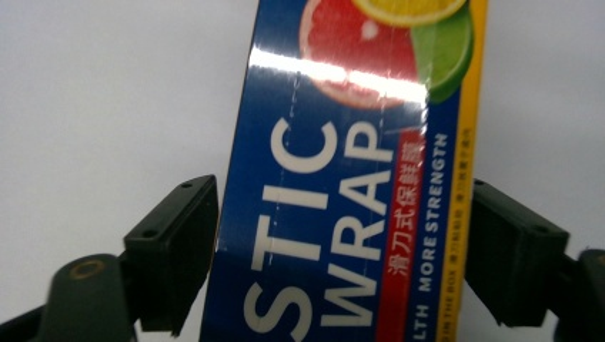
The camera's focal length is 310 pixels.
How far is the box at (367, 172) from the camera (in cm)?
6.5
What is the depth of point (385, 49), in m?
0.067
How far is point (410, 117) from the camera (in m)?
0.065
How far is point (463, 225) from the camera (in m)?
0.063
